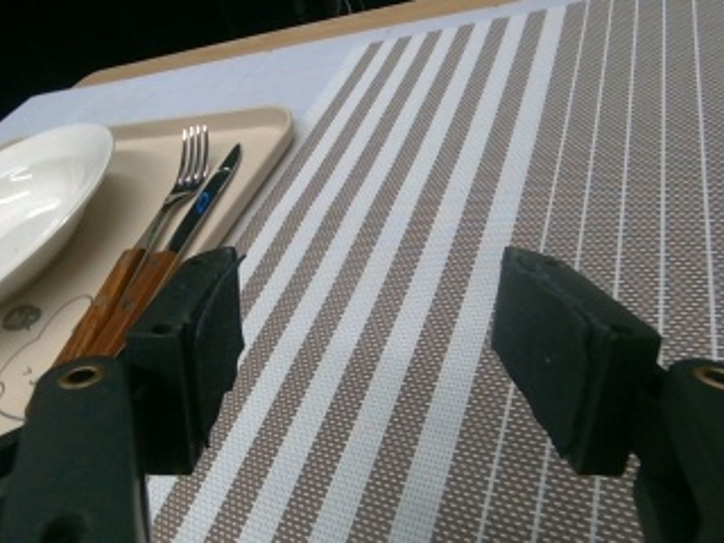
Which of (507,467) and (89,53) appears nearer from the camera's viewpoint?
(507,467)

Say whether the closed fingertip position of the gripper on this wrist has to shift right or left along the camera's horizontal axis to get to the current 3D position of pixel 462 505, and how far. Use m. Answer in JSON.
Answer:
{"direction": "right", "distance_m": 0.027}

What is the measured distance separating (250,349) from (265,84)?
0.851 feet

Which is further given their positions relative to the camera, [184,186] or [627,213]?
[184,186]

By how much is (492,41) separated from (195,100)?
245mm

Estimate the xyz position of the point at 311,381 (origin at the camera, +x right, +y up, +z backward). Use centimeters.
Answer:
(-1.9, -4.1, -18.2)

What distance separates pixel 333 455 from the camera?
0.159m

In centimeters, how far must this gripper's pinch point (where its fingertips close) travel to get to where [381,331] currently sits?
7.7

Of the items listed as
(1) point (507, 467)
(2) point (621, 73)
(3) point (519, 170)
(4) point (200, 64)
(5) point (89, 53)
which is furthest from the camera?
(5) point (89, 53)

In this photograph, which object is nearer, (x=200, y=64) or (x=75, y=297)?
(x=75, y=297)

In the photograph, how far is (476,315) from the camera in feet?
0.595

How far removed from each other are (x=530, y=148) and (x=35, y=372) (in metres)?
0.261

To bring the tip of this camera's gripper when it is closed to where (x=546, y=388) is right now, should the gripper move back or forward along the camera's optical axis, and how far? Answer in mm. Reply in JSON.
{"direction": "back", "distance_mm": 25}

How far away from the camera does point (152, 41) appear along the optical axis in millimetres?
1351

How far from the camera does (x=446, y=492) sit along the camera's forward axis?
5.62 inches

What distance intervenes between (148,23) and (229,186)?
1.328m

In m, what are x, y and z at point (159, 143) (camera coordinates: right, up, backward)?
(-0.155, 0.098, -0.366)

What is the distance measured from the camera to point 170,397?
6.8 centimetres

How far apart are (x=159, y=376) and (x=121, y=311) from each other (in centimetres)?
17.8

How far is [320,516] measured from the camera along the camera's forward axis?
0.147 meters

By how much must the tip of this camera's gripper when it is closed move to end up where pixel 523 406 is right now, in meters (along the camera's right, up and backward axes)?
(0.048, -0.035, -0.041)

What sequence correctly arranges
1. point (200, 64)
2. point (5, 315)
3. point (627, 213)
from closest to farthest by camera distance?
point (627, 213) → point (5, 315) → point (200, 64)

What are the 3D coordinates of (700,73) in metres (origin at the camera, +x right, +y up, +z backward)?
(0.153, 0.090, -0.232)

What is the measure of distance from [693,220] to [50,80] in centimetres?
142.0

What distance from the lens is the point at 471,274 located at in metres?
0.195

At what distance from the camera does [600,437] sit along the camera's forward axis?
7.8 centimetres

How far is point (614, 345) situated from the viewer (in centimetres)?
7.3
